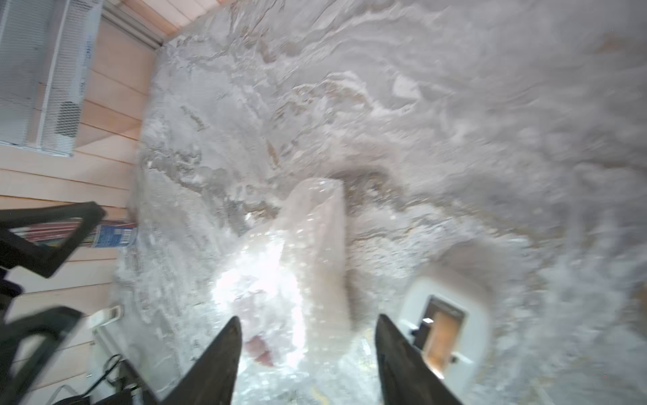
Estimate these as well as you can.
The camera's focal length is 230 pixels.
Where's the crinkled bubble wrap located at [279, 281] relative to the claw, left or right? -> Left
How far forward is the crinkled bubble wrap, measured from the fingertips along where the gripper points? -> 66 millimetres
